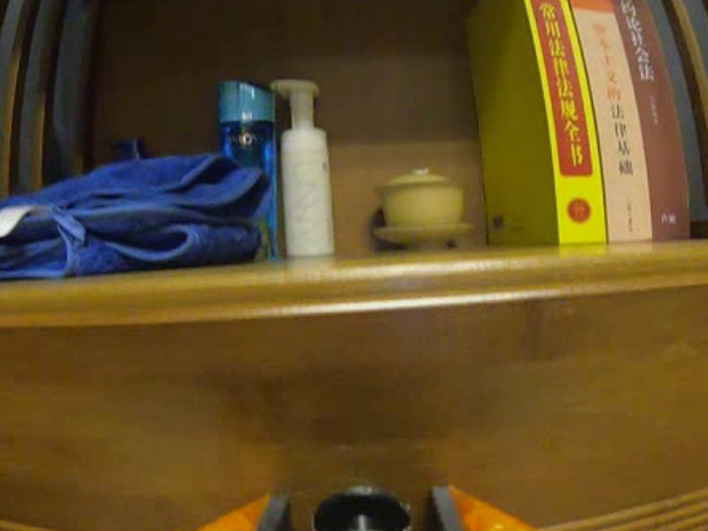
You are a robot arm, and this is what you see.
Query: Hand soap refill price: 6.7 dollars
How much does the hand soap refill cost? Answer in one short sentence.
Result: The hand soap refill costs 6.7 dollars.
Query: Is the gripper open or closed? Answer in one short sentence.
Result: The gripper is open.
Query: the depth at the blue towel at pixel (115, 217) (inches)? Just the number.
Result: 9.8
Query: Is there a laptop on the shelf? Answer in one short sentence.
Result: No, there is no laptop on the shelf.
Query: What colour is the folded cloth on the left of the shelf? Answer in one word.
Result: Blue
